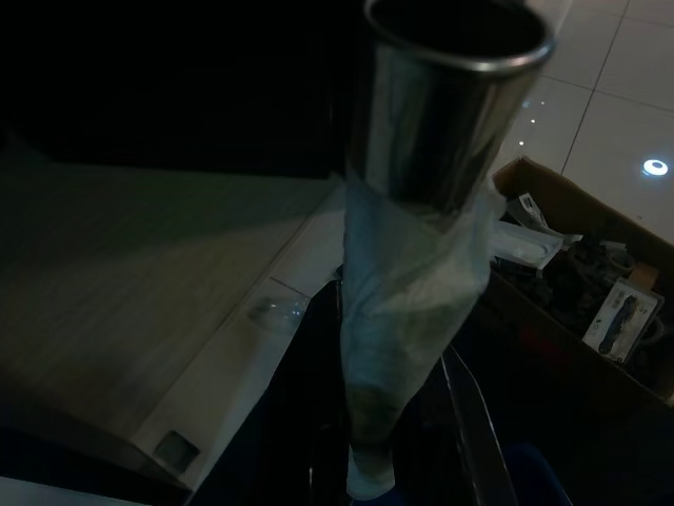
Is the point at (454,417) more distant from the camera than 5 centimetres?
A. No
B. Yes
B.
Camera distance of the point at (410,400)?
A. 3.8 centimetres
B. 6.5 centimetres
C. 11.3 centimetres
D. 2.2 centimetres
B.
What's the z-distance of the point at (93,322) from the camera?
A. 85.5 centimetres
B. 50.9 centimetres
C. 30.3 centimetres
A.
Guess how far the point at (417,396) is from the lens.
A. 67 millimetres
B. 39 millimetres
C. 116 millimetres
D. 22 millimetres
A.
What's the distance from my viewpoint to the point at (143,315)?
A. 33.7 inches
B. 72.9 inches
A.
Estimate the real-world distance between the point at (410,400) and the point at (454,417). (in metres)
0.007 metres
